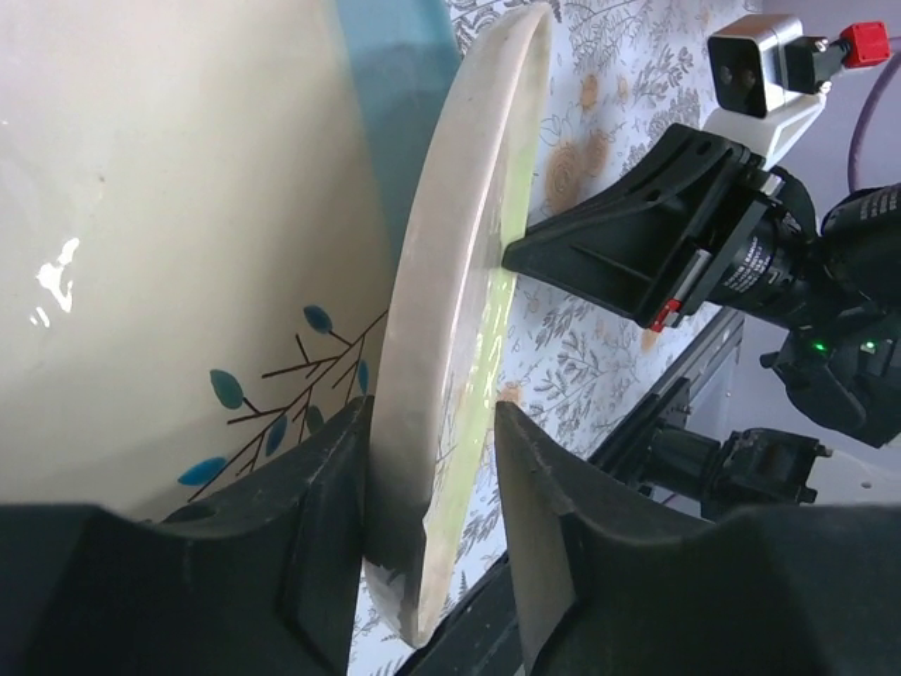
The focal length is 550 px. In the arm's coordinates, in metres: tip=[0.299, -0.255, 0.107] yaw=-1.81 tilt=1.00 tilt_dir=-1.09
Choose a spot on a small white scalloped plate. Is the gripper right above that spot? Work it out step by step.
Small white scalloped plate: at (445, 331)
Spot straight below the gripper: (338, 376)
Error right in the picture ≈ -0.016 m (measured parallel to the ground, though from here the point appears right of the landing spot)
Error up in the picture ≈ 0.028 m
Picture right, in the arm's axes = (cos(yaw), sin(yaw)) = (cos(-1.81), sin(-1.81)) = (-0.237, -0.972)
Picture up, in the arm's axes = (-sin(yaw), cos(yaw)) = (0.972, -0.237)
Move = error right × picture right + error up × picture up = -0.016 × (-0.237, -0.972) + 0.028 × (0.972, -0.237) = (0.031, 0.009) m
Goal = tip + move = (0.299, -0.255) + (0.031, 0.009) = (0.330, -0.246) m
Length of the move = √(0.031² + 0.009²) = 0.032 m
Lined up (within 0.02 m)? 0.032 ≥ 0.02, so no
